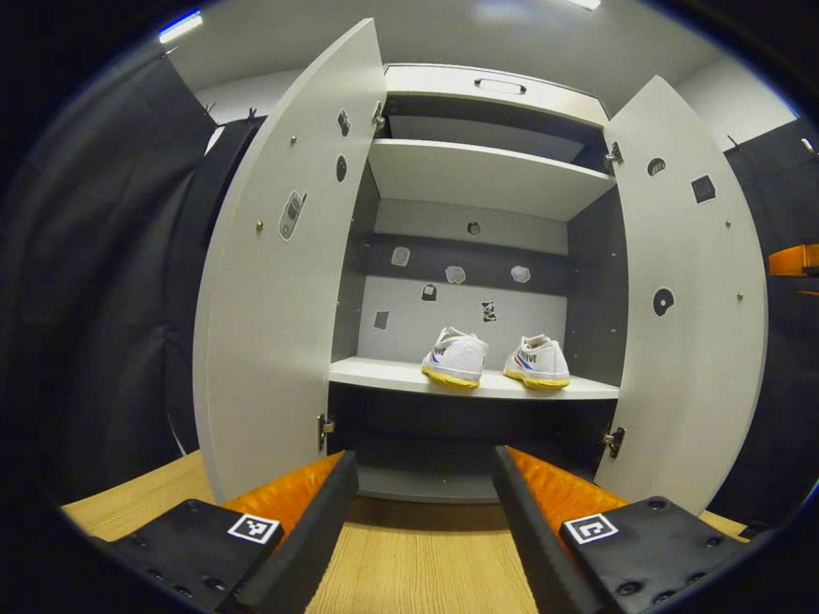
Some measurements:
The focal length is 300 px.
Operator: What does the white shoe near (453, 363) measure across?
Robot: Side to side, the width of the white shoe near (453, 363) is about 0.073 metres.
